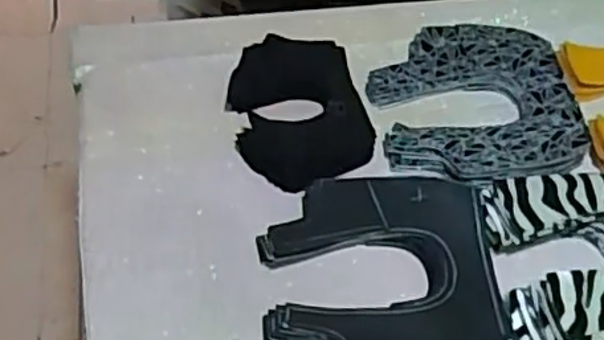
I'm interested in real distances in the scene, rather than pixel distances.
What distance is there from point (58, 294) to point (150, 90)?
70.6 centimetres

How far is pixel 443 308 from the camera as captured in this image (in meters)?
0.603

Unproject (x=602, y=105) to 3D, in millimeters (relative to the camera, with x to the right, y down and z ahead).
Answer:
(301, -65, 789)

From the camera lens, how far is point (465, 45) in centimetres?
78.9

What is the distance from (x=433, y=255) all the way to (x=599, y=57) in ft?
1.017

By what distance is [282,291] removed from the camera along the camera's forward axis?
64.0 cm

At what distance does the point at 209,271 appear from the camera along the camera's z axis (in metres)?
0.648

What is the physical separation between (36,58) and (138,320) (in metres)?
1.236

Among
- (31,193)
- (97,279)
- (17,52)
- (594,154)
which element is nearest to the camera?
(97,279)

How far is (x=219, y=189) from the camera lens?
705mm

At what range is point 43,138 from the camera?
1612mm

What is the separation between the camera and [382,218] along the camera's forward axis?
673 mm

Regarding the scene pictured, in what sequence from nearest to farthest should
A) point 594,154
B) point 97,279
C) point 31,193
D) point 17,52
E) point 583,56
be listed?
point 97,279, point 594,154, point 583,56, point 31,193, point 17,52

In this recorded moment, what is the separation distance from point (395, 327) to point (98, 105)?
0.360 m

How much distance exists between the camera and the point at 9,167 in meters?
1.572

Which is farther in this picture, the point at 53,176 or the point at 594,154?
the point at 53,176

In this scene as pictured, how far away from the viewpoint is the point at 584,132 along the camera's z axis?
72.7cm

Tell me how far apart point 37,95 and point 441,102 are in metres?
1.135

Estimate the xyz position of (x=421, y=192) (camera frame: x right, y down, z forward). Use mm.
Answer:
(105, 20, 678)

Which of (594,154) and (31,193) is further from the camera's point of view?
(31,193)

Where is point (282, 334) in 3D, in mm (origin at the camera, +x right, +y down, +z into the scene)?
(-15, 131, 609)

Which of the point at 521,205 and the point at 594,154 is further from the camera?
the point at 594,154

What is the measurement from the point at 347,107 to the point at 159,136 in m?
0.182
